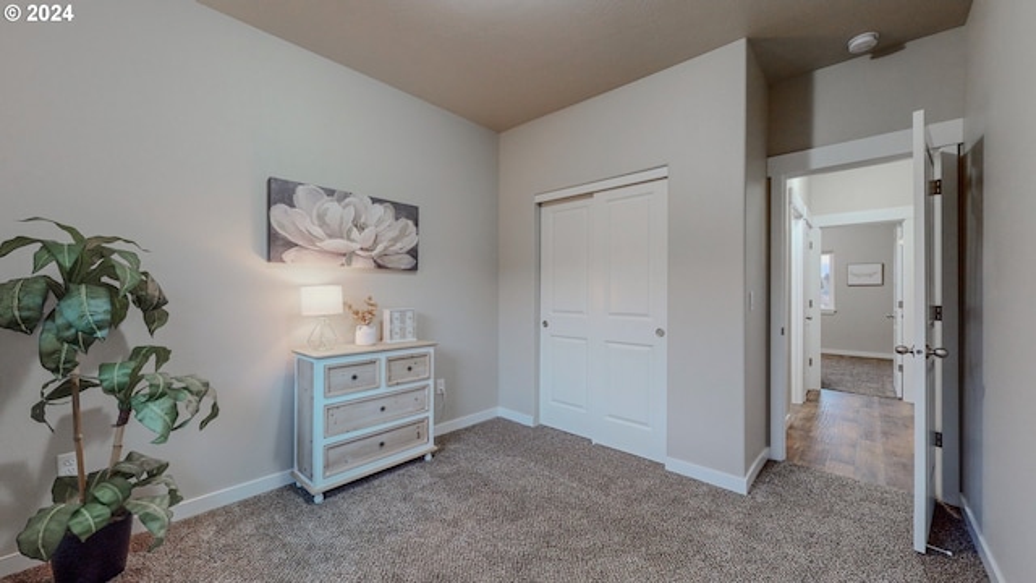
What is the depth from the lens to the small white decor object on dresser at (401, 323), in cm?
288.3
